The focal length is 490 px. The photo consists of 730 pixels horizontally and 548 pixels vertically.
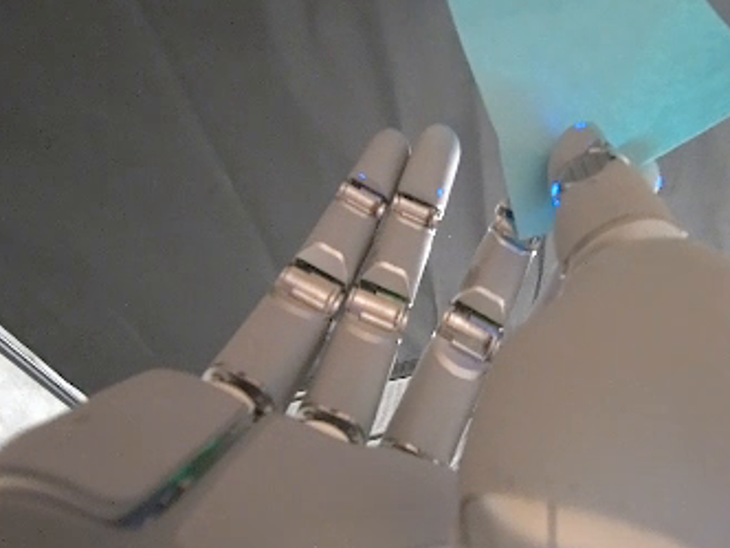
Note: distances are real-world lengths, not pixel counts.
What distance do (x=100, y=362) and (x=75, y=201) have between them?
289 mm

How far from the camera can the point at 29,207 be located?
0.622 meters

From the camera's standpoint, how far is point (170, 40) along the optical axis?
507 millimetres

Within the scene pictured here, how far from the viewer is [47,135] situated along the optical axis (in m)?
0.566

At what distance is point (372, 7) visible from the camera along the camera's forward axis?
485 millimetres

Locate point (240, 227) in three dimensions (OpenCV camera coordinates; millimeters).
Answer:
(-148, -49, 644)

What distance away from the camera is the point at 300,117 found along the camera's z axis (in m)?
0.553

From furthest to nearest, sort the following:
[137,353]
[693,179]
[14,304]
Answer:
[137,353] > [14,304] > [693,179]

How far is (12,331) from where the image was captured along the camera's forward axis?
756 millimetres

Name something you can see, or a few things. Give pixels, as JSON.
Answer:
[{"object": "sticky note", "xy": [614, 56]}]

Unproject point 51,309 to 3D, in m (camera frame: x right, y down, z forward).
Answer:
(-0.416, 0.050, 0.729)

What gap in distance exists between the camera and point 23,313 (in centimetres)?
73.3

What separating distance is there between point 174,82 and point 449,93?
0.274 meters

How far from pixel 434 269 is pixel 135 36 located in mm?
407

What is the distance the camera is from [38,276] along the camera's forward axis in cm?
69.1

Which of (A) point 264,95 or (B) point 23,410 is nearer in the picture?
(A) point 264,95

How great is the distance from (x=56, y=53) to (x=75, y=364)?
45.9 cm
